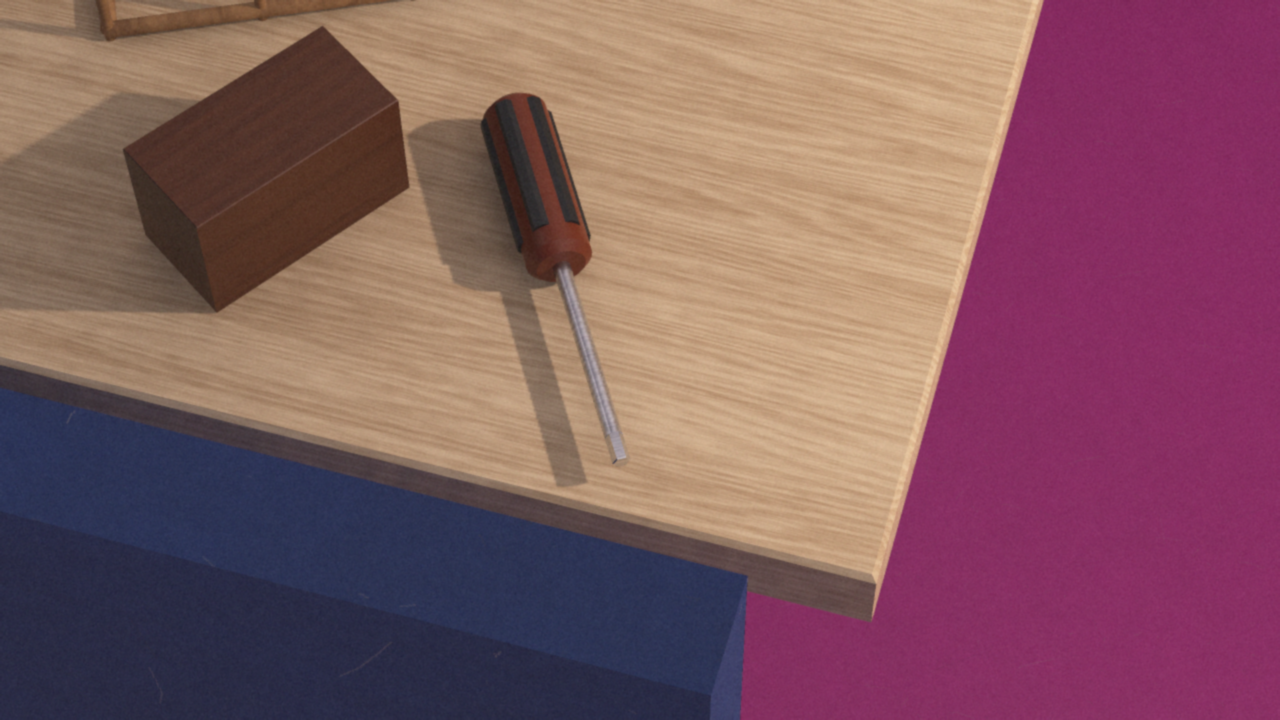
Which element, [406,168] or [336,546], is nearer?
[336,546]

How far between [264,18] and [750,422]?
0.804 feet

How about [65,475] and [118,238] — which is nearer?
[65,475]

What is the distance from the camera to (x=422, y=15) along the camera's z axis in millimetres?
1006

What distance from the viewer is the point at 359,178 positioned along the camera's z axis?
3.075ft

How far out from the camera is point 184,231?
2.977ft

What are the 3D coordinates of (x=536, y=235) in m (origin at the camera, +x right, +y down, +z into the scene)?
(-0.035, -0.042, 0.924)

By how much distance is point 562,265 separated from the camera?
0.93 metres

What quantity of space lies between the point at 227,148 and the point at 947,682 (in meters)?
0.91

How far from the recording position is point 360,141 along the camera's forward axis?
3.028ft

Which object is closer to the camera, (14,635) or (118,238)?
(14,635)

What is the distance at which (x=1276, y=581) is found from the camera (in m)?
1.75

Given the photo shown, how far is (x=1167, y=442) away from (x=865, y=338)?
92.1 cm

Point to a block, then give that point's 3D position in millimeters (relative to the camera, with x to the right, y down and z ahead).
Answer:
[269, 167], at (-122, -63, 906)

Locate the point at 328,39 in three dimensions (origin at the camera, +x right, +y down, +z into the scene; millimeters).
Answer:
(-106, -109, 936)

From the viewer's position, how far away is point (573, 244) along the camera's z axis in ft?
3.03

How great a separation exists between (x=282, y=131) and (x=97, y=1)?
0.11 metres

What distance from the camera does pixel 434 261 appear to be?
0.94m
